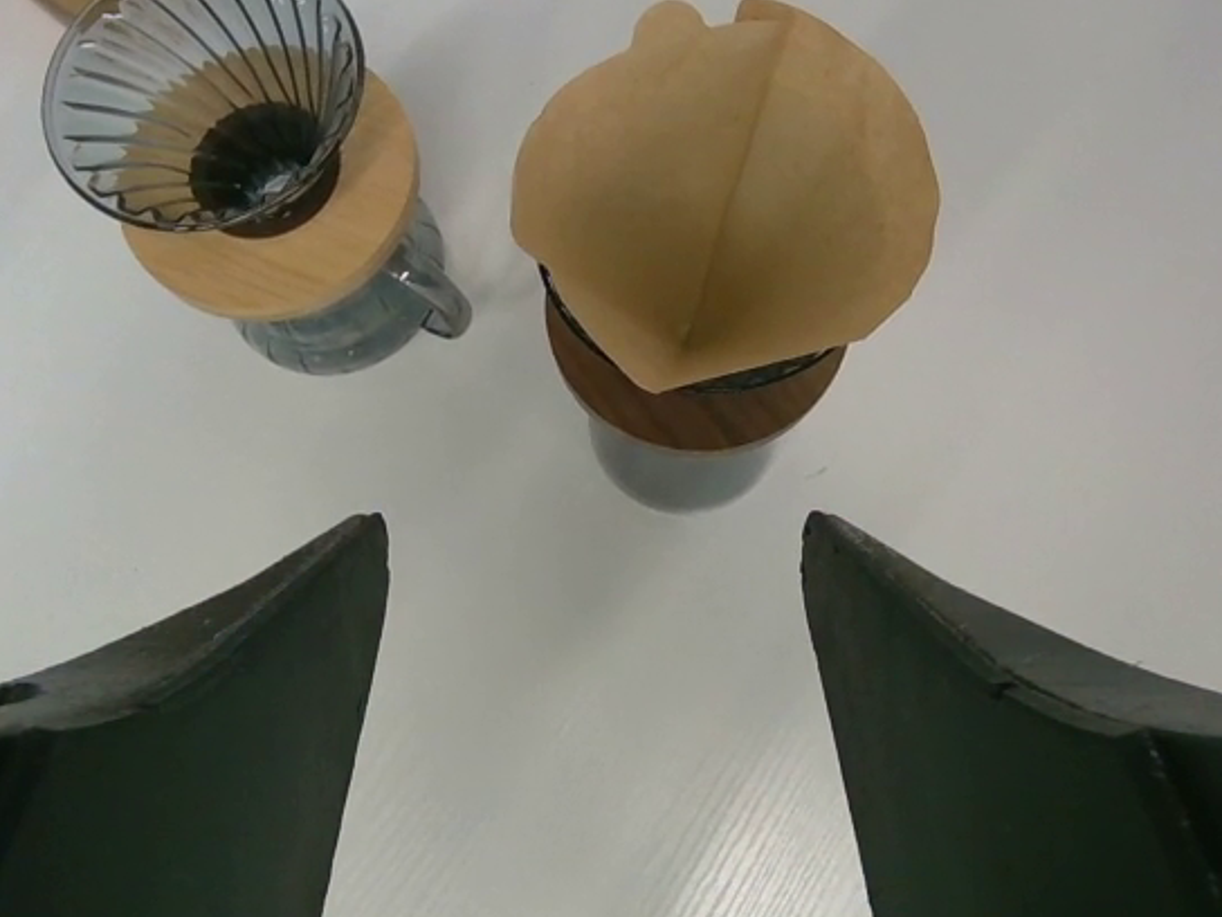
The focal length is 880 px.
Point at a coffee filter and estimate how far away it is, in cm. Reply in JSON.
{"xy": [724, 192], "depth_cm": 26.2}
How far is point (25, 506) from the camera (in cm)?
42.3
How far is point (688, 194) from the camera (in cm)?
25.6
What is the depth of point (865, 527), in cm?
40.3
